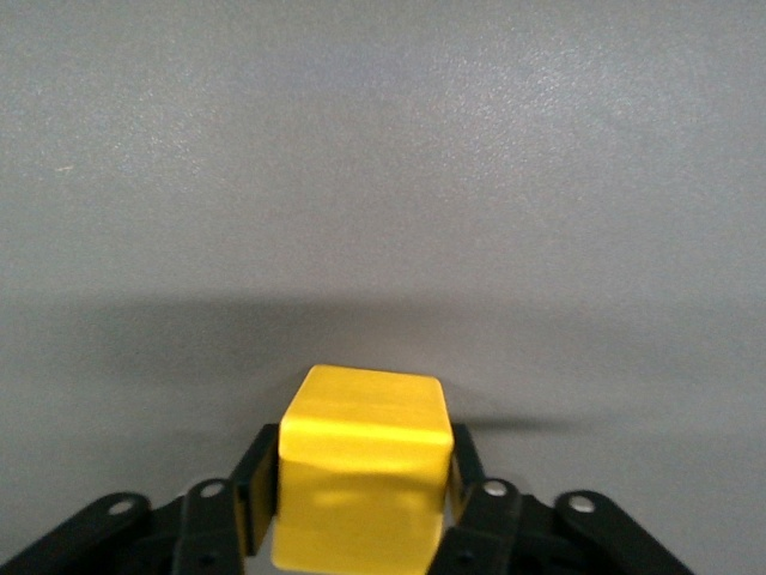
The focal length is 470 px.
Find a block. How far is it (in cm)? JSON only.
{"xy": [365, 436], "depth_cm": 13.1}
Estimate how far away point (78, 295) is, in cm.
17.7
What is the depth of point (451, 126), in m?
0.17
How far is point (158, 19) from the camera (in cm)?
16.2
